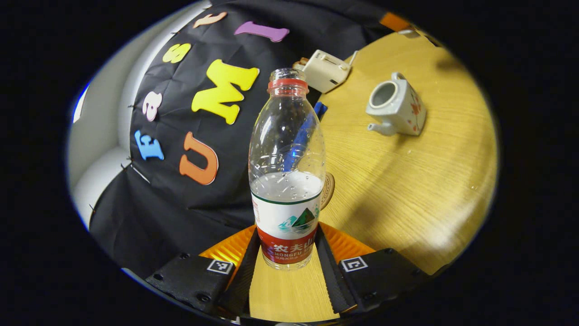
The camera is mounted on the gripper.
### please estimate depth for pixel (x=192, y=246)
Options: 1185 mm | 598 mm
598 mm

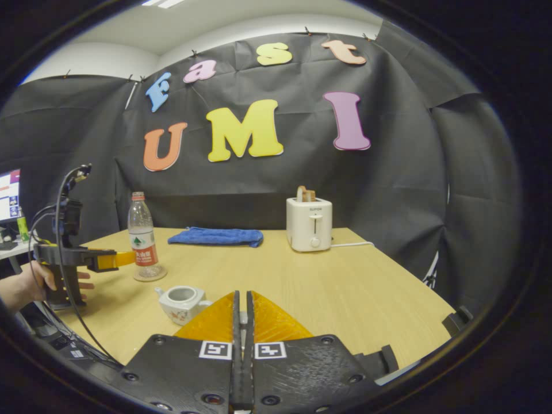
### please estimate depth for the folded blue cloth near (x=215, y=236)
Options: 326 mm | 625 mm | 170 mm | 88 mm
625 mm

